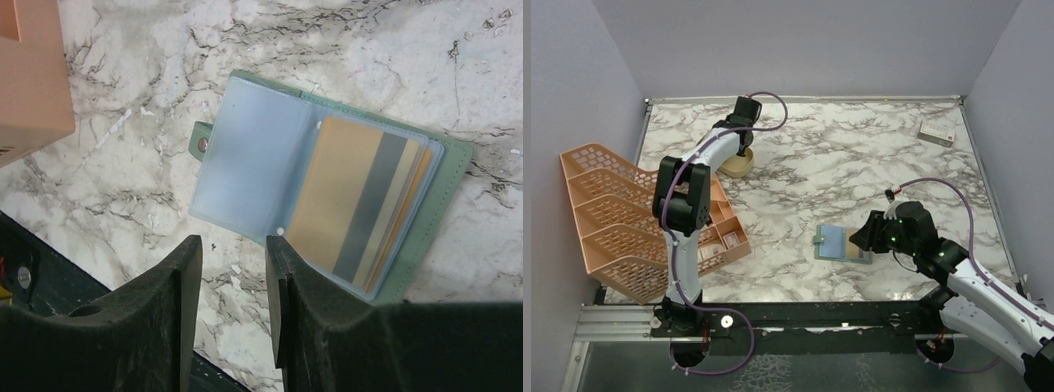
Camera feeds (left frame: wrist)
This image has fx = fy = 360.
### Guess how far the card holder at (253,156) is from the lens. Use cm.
about 22.8 cm

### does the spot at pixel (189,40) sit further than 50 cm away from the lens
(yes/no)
no

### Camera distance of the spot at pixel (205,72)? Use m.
about 0.264 m

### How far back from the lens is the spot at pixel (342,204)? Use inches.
about 8.0 in

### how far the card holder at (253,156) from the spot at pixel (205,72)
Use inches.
about 3.3 in

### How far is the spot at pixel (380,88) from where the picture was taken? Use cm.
about 20.0 cm

